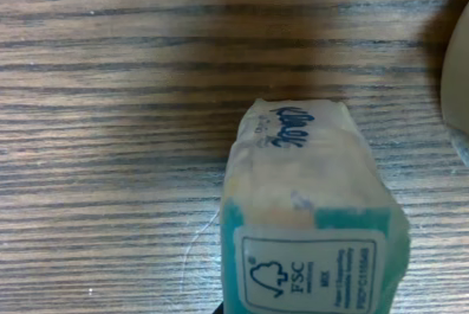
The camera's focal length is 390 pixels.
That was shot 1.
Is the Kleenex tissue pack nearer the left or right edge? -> Right.
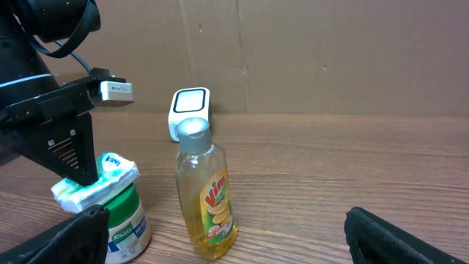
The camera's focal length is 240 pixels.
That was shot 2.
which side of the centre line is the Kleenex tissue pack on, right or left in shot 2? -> Left.
